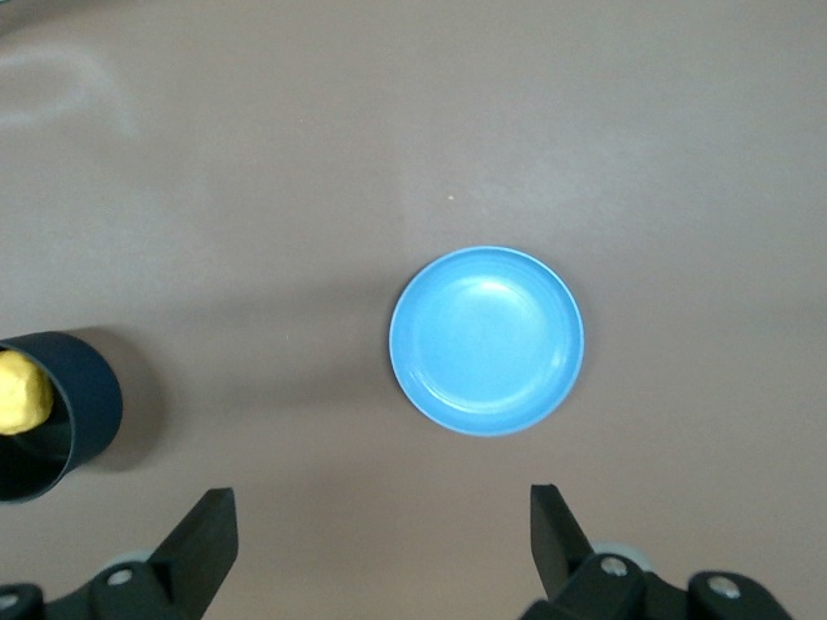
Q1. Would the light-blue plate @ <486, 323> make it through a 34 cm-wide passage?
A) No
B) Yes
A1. B

